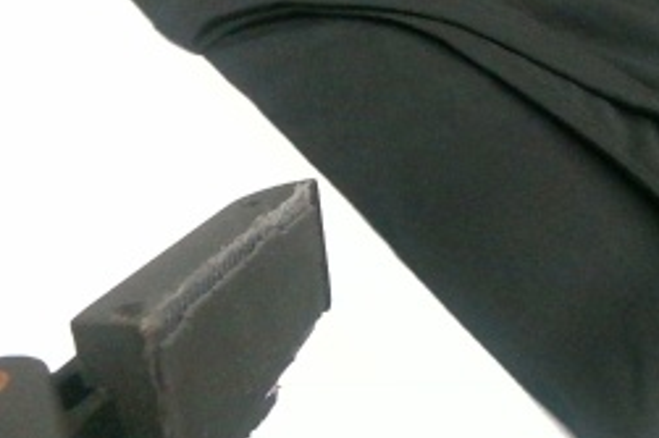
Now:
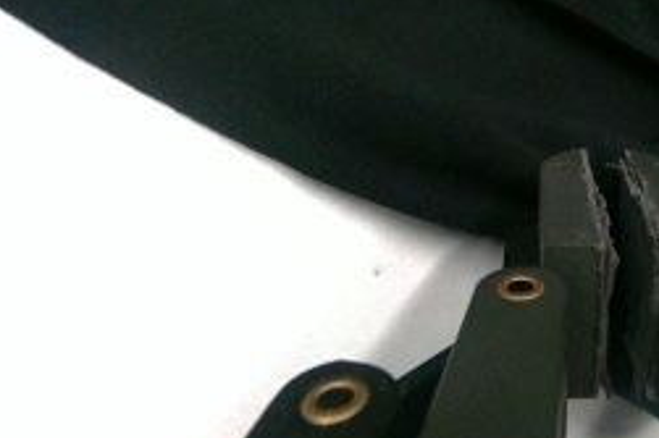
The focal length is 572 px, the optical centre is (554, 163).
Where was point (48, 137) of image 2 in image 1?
[255, 186]
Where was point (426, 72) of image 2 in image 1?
[518, 188]
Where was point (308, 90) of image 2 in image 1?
[435, 186]
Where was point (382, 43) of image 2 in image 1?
[489, 162]
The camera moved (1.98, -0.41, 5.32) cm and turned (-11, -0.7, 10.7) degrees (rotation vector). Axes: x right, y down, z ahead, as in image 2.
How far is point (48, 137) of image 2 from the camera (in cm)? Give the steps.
In image 1: (255, 186)
Lens distortion: small
Corrected for the turn = (255, 186) rotated by (11, 0.7, -10.7) degrees = (263, 131)
Shift in x = 263 - 48 = 215 px
Pixels from centre = 263 - 554 = -291 px
Depth = (focal length × move right - pixels from centre × move ahead) / shift = (572 × 1.98 - (-291) × 5.32) / 215 = (1132.56 - (-1548.12)) / 215 = 2680.68 / 215 = 12.5 cm
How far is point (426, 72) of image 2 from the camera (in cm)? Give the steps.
In image 1: (518, 188)
Lens distortion: small
Corrected for the turn = (518, 188) rotated by (11, 0.7, -10.7) degrees = (520, 84)
Shift in x = 520 - 426 = 94 px
Pixels from centre = 520 - 554 = -34 px
Depth = (focal length × move right - pixels from centre × move ahead) / shift = (572 × 1.98 - (-34) × 5.32) / 94 = (1132.56 - (-180.88)) / 94 = 1313.44 / 94 = 14.0 cm
